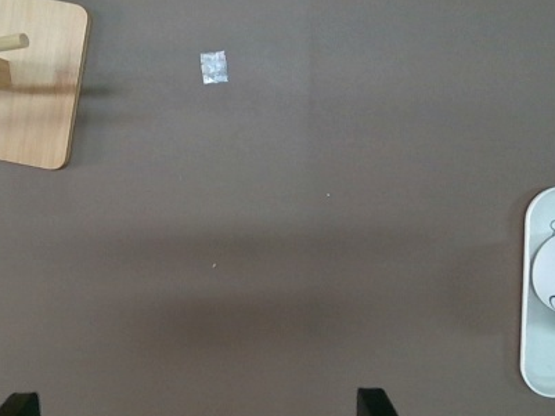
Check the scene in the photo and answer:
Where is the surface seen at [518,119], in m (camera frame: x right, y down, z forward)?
(0.235, -0.087, 0.541)

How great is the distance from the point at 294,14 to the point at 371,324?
0.318 meters

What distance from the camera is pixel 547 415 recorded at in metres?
0.586

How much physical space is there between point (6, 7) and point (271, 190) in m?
0.309

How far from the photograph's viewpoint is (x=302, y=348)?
0.557m

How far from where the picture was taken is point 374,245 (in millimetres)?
548

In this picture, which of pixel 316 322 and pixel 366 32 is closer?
pixel 366 32

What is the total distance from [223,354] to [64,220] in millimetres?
212

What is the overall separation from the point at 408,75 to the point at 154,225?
0.952ft

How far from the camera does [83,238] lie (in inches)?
20.75

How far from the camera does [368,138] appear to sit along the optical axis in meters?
0.534

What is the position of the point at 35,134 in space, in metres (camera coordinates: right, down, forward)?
(-0.236, -0.072, 0.504)

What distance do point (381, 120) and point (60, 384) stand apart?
0.425 metres

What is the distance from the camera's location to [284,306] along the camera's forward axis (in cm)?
55.0

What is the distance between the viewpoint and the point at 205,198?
530mm

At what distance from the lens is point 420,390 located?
1.876 feet

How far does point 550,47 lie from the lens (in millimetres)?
534

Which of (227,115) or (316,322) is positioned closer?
(227,115)

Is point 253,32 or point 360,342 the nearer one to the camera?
point 253,32

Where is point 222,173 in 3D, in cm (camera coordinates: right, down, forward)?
(-5.5, -3.4, 52.8)

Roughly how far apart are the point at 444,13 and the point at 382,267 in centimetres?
25.5
